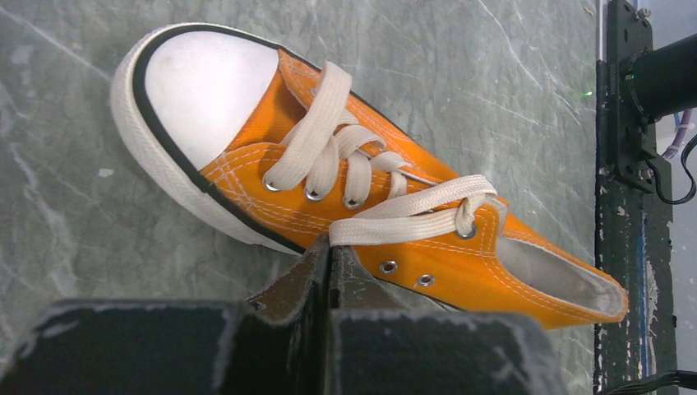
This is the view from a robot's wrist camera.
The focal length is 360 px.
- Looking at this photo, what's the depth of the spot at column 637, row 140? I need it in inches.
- Depth: 13.1 inches.
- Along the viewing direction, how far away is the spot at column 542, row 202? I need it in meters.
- Roughly 0.274 meters.
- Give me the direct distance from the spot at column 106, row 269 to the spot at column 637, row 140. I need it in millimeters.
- Close to 427 millimeters.
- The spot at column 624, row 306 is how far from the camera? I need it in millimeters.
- 176 millimeters from the camera.
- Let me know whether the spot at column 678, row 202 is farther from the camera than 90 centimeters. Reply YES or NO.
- NO
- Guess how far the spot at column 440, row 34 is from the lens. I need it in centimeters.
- It's 24.9 centimeters away.
